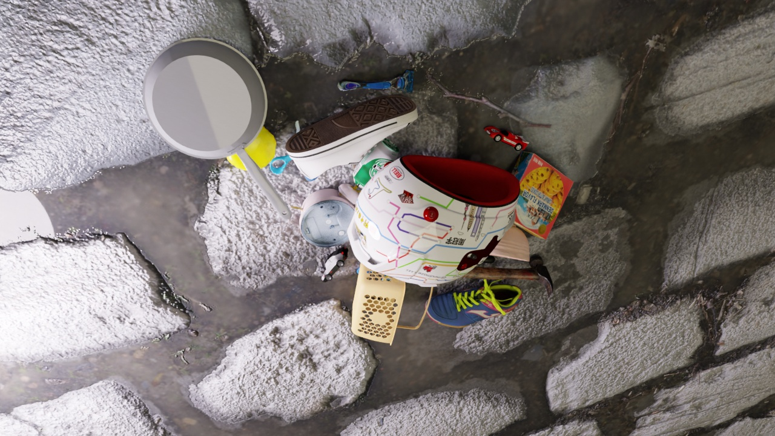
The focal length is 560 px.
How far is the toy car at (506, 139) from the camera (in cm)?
111.8
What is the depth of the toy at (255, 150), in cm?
100.3
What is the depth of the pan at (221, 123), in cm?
95.1
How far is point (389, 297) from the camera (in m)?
1.175
